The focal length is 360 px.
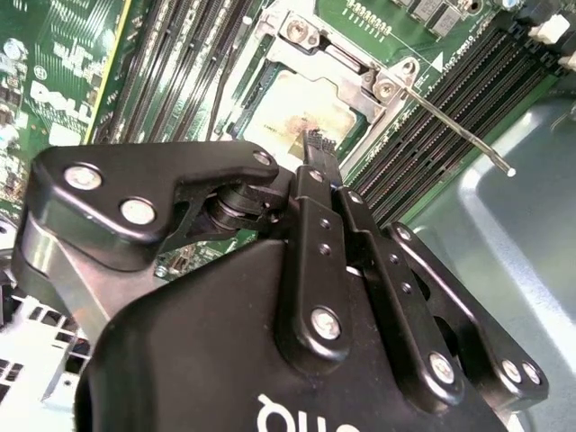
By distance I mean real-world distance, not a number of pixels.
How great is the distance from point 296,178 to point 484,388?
0.267 feet

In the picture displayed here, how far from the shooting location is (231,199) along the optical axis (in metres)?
0.114

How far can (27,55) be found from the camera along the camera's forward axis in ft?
0.503

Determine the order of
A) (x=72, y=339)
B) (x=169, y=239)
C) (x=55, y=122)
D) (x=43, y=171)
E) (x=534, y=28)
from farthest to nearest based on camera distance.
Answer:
(x=72, y=339)
(x=55, y=122)
(x=534, y=28)
(x=169, y=239)
(x=43, y=171)

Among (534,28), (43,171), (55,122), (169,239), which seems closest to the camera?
(43,171)

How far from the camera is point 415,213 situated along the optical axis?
0.684ft

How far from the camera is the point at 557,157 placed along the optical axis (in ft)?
0.511

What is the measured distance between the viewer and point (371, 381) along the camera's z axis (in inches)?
2.75

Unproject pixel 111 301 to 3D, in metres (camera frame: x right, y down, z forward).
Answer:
(-0.033, 0.017, 0.067)

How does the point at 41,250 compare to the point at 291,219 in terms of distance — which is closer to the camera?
the point at 41,250

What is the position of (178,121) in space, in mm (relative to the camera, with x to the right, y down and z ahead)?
(-51, -45, 171)

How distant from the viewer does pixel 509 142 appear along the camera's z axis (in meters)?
0.179

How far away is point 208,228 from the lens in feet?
0.368

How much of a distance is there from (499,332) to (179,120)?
0.504ft

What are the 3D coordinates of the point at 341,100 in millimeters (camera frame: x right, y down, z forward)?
(25, -52, 161)

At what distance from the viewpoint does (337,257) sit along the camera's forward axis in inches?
3.51

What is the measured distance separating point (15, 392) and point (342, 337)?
23.6 cm

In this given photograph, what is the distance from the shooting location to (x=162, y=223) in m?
0.074

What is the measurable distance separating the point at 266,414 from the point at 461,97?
163 millimetres

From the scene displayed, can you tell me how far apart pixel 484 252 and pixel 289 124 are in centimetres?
10.8

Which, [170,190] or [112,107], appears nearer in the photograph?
[170,190]

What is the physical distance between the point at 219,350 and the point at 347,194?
0.086 m

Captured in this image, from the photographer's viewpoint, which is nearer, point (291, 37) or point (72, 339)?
point (291, 37)
